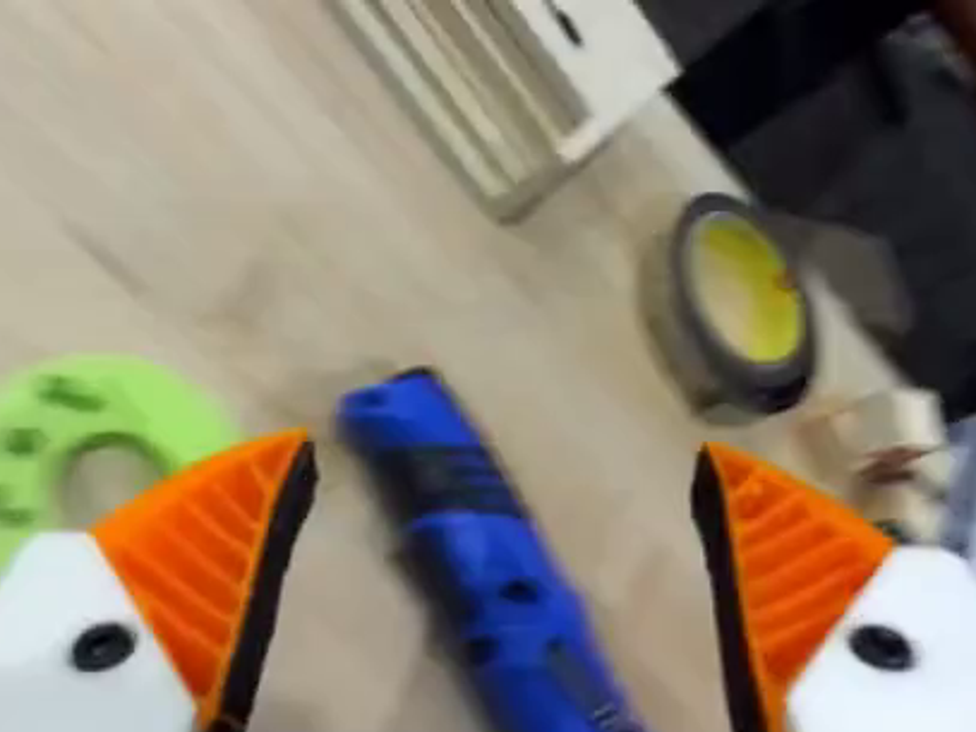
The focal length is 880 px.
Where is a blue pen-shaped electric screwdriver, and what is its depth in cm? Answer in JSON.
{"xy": [473, 550], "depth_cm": 30.4}
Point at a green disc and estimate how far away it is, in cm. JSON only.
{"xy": [85, 404], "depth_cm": 26.4}
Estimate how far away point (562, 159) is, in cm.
35.7
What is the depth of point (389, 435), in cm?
30.7
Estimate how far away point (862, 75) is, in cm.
250.0
